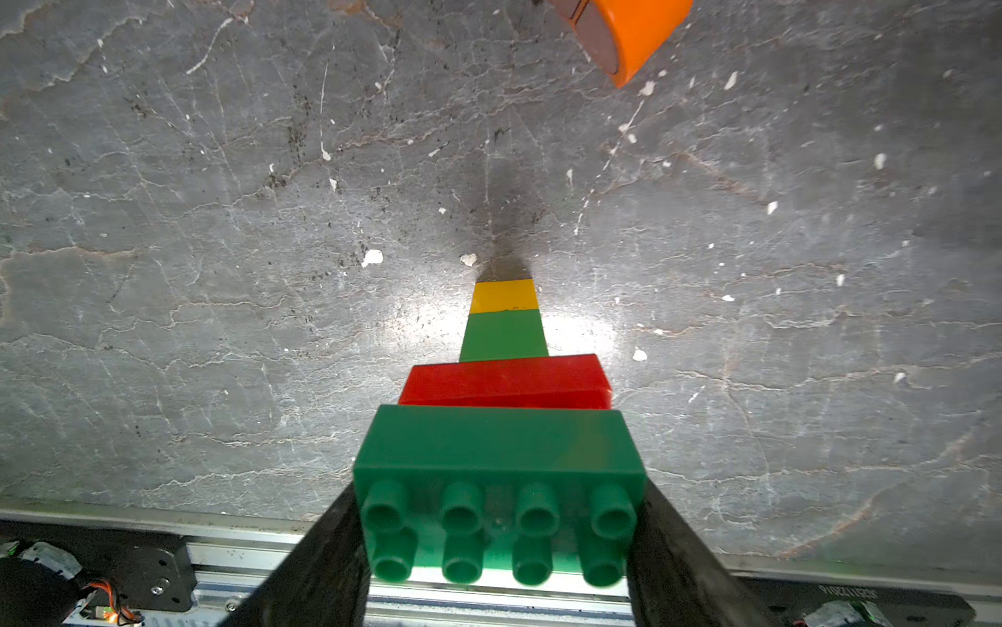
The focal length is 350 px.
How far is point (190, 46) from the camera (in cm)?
15.6
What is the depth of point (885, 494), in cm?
24.4
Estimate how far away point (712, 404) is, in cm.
21.9
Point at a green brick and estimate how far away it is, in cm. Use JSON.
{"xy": [485, 488], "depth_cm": 7.5}
